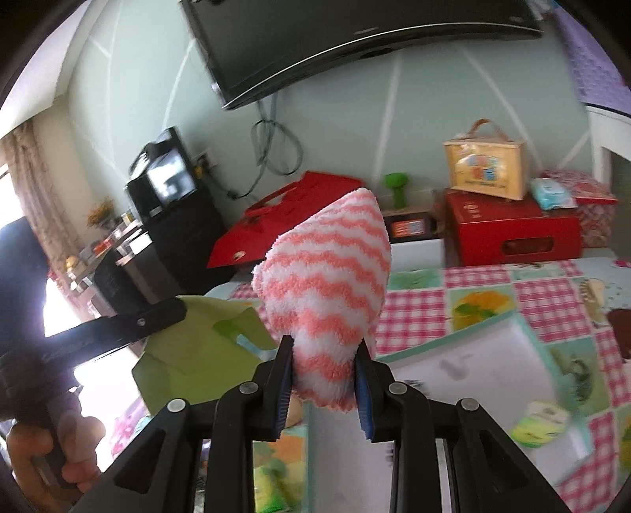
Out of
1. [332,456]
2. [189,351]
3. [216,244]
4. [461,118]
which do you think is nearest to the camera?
[189,351]

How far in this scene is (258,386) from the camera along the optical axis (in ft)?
0.261

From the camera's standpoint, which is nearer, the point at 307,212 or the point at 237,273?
the point at 307,212

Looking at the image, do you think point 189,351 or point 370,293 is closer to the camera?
point 370,293

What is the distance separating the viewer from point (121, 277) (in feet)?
2.005

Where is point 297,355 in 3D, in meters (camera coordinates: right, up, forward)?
(-0.010, -0.033, 0.100)

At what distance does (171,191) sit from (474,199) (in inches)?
43.40

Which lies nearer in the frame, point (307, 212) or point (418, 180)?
point (307, 212)

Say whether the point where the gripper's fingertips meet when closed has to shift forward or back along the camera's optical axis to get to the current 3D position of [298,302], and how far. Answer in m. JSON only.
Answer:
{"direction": "back", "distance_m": 0.019}

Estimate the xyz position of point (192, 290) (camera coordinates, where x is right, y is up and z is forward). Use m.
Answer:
(-0.459, -0.042, 0.790)

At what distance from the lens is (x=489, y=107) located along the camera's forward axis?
415mm

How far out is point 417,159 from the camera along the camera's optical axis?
1.997ft

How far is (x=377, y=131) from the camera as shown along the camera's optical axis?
23.62 inches

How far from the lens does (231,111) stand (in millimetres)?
686

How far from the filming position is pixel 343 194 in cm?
62.7

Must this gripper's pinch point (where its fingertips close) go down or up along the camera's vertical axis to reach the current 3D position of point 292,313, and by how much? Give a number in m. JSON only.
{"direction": "up", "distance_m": 0.020}

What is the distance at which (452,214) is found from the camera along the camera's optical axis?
51.2 centimetres

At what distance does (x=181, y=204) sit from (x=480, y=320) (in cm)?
90.7

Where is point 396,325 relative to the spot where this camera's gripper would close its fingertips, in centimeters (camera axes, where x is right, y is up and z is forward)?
(11.5, -3.5, 22.4)

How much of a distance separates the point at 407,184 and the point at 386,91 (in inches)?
11.51

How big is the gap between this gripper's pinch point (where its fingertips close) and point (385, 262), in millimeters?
59

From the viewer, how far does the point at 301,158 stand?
0.731m

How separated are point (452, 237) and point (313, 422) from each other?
51.3 centimetres

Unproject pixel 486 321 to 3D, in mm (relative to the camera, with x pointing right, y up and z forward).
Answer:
(216, -56, 258)

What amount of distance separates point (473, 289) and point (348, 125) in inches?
22.58

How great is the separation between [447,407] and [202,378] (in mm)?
162

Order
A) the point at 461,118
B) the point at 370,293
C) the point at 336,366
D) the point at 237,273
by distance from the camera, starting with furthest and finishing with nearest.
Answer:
the point at 237,273 > the point at 461,118 > the point at 370,293 > the point at 336,366
